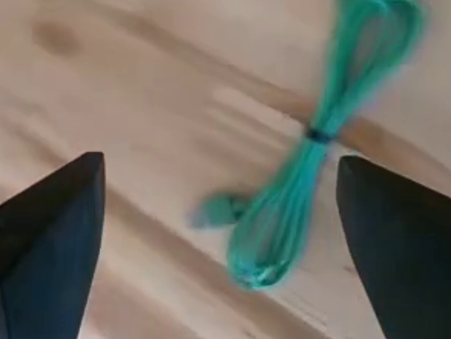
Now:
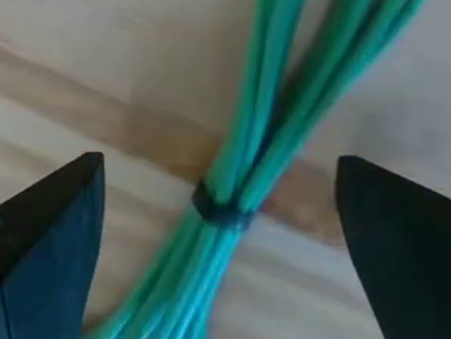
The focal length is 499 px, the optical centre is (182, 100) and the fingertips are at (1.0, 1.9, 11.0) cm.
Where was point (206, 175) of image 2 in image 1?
[310, 120]
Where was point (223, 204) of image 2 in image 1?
[315, 132]
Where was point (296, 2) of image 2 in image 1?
[353, 41]
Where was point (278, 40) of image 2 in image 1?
[337, 63]
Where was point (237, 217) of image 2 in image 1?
[322, 136]
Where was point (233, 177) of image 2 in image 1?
[320, 119]
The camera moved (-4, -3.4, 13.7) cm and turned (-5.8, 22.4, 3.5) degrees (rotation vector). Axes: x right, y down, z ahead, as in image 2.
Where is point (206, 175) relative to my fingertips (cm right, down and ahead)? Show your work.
In image 1: (310, 120)
Lens distortion: small
With the camera's turn undone = (310, 120) rotated by (5.8, -22.4, -3.5) degrees = (111, 67)
Shift in y = 67 - 175 = -108 px
Pixels from centre = 67 - 100 = -33 px
Depth = (focal length * move down - pixels from centre * move ahead) / shift = (499 * (-3.4) - (-33) * 13.7) / (-108) = (-1696.6 - (-452.1)) / (-108) = -1244.5 / (-108) = 11.5 cm
Right of the camera = (x - centre x) * depth / focal length = (206 - 182) * 11.5 / 499 = 0.6 cm
Down from the camera = (y - centre y) * depth / focal length = (175 - 100) * 11.5 / 499 = 1.7 cm
From the fingertips = (right, down, depth) - fingertips = (0.6, 1.7, 11.5) - (1.0, 1.9, 11.0) = (-0.4, -0.2, 0.5) cm
Is that point where the fingertips would close? maybe
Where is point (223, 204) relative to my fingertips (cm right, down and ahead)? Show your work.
In image 1: (315, 132)
Lens distortion: small
With the camera's turn undone = (315, 132) rotated by (5.8, -22.4, -3.5) degrees = (117, 79)
Shift in y = 79 - 204 = -125 px
Pixels from centre = 79 - 100 = -21 px
Depth = (focal length * move down - pixels from centre * move ahead) / shift = (499 * (-3.4) - (-21) * 13.7) / (-125) = (-1696.6 - (-287.7)) / (-125) = -1408.9 / (-125) = 11.3 cm
Right of the camera = (x - centre x) * depth / focal length = (223 - 182) * 11.3 / 499 = 0.9 cm
Down from the camera = (y - centre y) * depth / focal length = (204 - 100) * 11.3 / 499 = 2.4 cm
From the fingertips = (right, down, depth) - fingertips = (0.9, 2.4, 11.3) - (1.0, 1.9, 11.0) = (-0.1, 0.5, 0.3) cm
Is that point where the fingertips would close? yes
